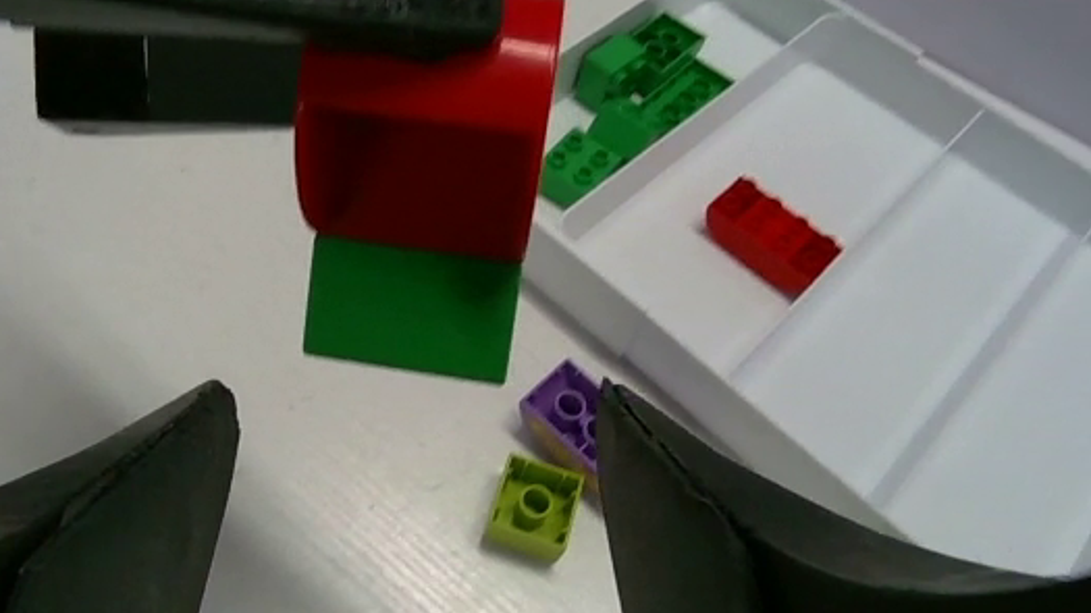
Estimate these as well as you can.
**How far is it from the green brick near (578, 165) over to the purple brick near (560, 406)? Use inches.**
5.4 inches

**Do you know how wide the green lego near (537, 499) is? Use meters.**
0.032 meters

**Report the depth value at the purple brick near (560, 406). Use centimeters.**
35.3 centimeters

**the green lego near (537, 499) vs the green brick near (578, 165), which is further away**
the green brick

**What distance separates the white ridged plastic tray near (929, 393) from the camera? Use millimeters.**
388 millimeters

